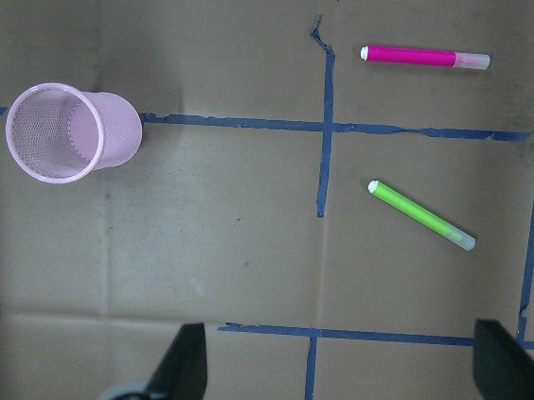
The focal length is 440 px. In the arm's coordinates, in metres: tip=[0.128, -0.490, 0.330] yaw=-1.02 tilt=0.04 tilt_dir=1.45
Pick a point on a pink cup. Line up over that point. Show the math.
Pink cup: at (68, 132)
Spot straight below the gripper: (326, 204)
Error right in the image ≈ -0.280 m
Error up in the image ≈ 0.085 m
Image right, in the arm's axes = (cos(yaw), sin(yaw)) = (cos(-1.02), sin(-1.02)) = (0.523, -0.852)
Image up, in the arm's axes = (-sin(yaw), cos(yaw)) = (0.852, 0.523)
Move = error right · image right + error up · image up = -0.280 · (0.523, -0.852) + 0.085 · (0.852, 0.523) = (-0.074, 0.283) m
New position = tip + move = (0.128, -0.490) + (-0.074, 0.283) = (0.054, -0.207) m
Length of the move = √((-0.074)² + 0.283²) = 0.293 m
Already lined up (within 0.02 m)? 0.293 ≥ 0.02, so no
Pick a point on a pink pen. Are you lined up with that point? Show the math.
Pink pen: at (382, 54)
Spot straight below the gripper: (326, 204)
Error right in the image ≈ 0.060 m
Error up in the image ≈ 0.161 m
Image right, in the arm's axes = (cos(yaw), sin(yaw)) = (cos(-1.02), sin(-1.02)) = (0.523, -0.852)
Image up, in the arm's axes = (-sin(yaw), cos(yaw)) = (0.852, 0.523)
Move = error right · image right + error up · image up = 0.060 · (0.523, -0.852) + 0.161 · (0.852, 0.523) = (0.169, 0.033) m
New position = tip + move = (0.128, -0.490) + (0.169, 0.033) = (0.297, -0.457) m
Length of the move = √(0.169² + 0.033²) = 0.172 m
Lined up (within 0.02 m)? 0.172 ≥ 0.02, so no
